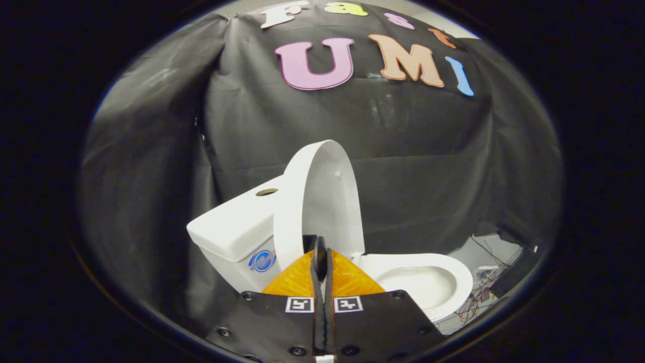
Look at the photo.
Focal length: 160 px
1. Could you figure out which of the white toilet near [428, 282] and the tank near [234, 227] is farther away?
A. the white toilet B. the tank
A
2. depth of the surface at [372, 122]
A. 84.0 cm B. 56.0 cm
B
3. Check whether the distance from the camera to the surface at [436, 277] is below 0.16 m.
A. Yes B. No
B
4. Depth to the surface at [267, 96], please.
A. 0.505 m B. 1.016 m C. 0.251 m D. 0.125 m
A
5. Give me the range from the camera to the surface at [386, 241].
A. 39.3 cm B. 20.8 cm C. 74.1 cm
C
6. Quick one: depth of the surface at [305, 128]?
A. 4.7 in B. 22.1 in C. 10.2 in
B
